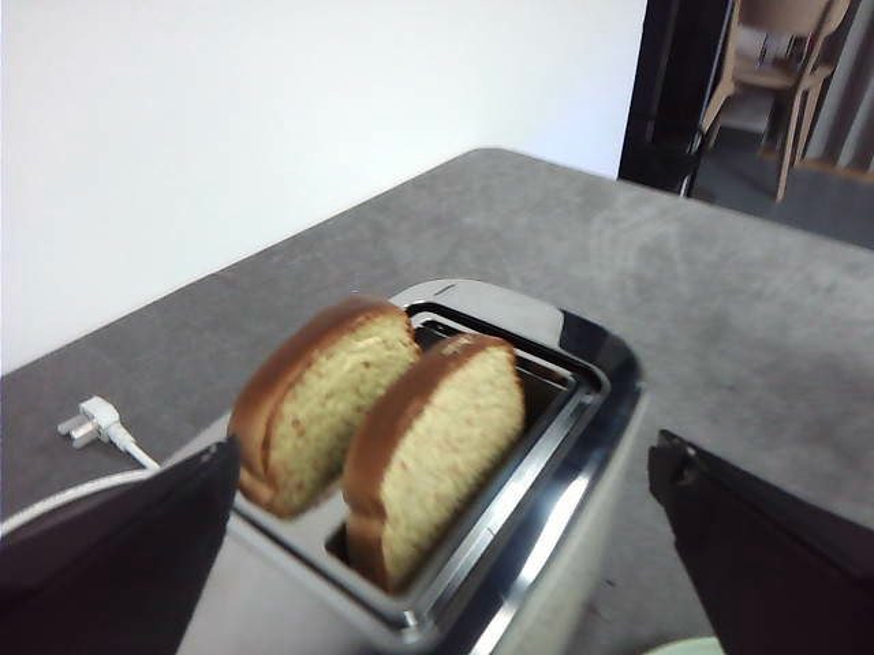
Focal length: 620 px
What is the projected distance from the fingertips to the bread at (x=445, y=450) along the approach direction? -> Looks like 10.2 cm.
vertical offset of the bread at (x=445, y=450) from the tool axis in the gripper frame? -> It's 6.2 cm down in the gripper's frame.
